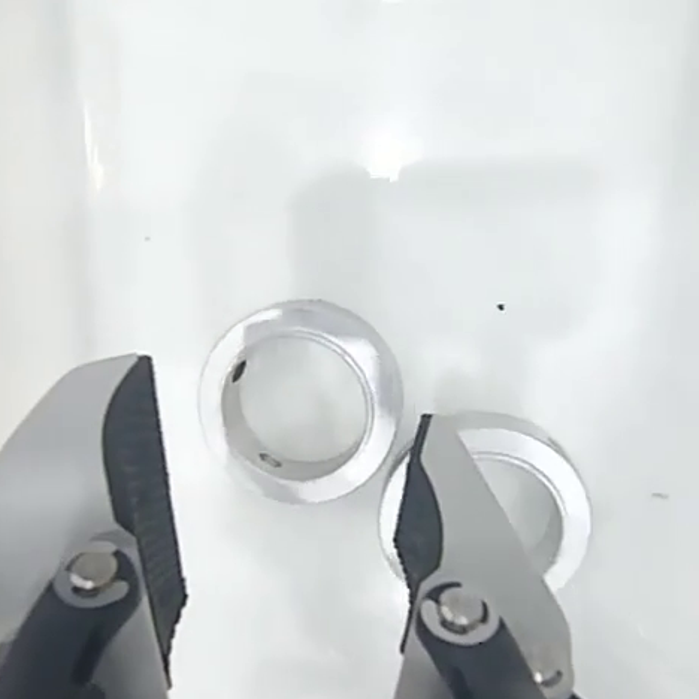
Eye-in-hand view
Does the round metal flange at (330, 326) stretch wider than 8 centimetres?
No.
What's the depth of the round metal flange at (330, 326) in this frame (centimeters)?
17.3 centimetres.
